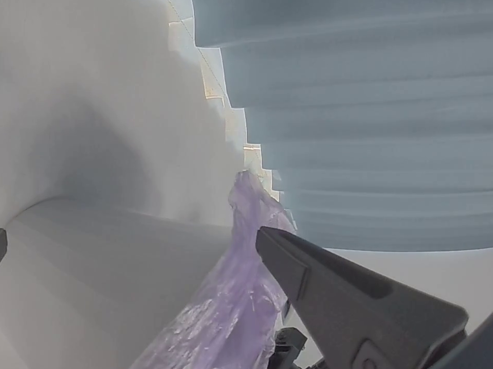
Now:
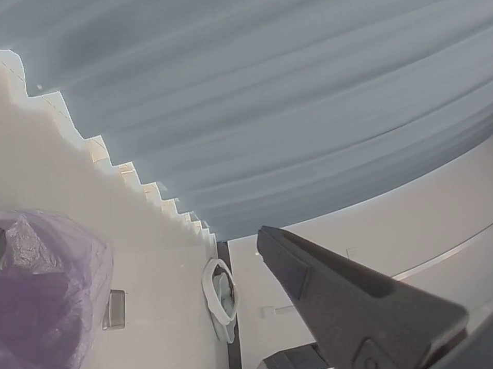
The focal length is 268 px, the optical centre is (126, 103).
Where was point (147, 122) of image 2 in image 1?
[309, 107]
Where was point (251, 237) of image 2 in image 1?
hidden
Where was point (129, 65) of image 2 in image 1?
[318, 39]
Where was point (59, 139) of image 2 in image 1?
[203, 102]
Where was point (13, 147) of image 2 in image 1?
[165, 101]
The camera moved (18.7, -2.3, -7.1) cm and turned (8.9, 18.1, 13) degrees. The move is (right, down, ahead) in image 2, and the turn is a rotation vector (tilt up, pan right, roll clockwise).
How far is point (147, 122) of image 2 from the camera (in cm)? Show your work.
Same point in image 1: (309, 107)
Lens distortion: too large to triangulate
Depth ≈ 74.7 cm
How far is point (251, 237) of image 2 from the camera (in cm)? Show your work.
Same point in image 1: hidden, so can't triangulate
Depth ≈ 174.1 cm
